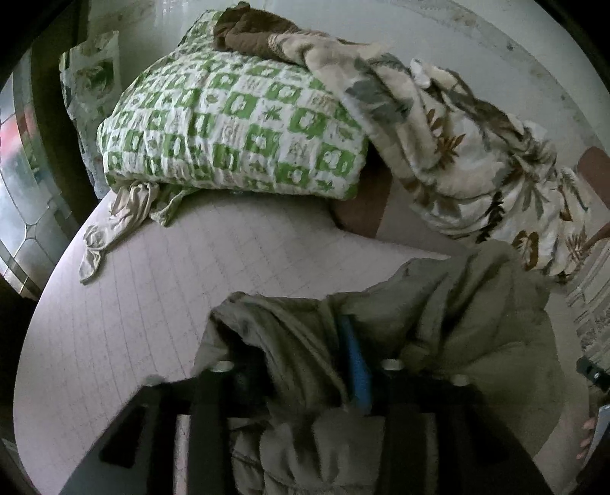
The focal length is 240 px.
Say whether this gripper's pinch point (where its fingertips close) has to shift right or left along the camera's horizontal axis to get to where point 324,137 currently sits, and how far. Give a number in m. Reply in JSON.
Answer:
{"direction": "right", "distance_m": 0.025}

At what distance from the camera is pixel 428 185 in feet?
1.064

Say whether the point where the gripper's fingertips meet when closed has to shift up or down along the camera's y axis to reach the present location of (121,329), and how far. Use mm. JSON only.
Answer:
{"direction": "down", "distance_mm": 60}

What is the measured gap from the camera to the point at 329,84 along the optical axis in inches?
9.84

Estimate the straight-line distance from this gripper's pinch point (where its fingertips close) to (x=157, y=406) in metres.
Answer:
0.091

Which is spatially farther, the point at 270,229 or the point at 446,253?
the point at 446,253

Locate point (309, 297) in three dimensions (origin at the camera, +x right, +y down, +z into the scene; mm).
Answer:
(6, 51, 325)

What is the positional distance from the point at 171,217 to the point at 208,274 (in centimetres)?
14.5

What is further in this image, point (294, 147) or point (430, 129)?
point (430, 129)

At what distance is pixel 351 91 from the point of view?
0.812 ft

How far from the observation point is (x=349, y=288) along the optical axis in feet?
1.137

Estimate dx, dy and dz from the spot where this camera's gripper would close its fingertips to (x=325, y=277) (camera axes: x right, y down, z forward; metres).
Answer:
(0.031, -0.011, 0.219)

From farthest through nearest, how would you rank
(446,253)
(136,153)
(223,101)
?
1. (446,253)
2. (136,153)
3. (223,101)

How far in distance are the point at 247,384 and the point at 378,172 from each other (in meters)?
0.369

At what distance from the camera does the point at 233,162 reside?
288 mm

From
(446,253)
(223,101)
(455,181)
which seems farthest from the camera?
(446,253)

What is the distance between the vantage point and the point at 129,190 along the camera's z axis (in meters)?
0.332

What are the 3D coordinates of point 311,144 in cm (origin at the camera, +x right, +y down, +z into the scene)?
(0.8, -14.3, 26.3)

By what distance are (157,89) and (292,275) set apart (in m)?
0.400

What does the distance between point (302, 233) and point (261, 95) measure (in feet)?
0.752

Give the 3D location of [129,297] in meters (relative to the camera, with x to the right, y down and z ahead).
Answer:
(-0.257, 0.054, 0.271)

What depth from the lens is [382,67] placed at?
0.316 meters

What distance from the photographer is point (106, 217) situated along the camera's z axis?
324mm

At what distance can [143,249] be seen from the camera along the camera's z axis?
0.322 m

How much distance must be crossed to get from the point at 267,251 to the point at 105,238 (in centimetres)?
30.5

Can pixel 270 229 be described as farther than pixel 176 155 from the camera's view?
Yes

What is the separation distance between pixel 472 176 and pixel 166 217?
55.4 centimetres
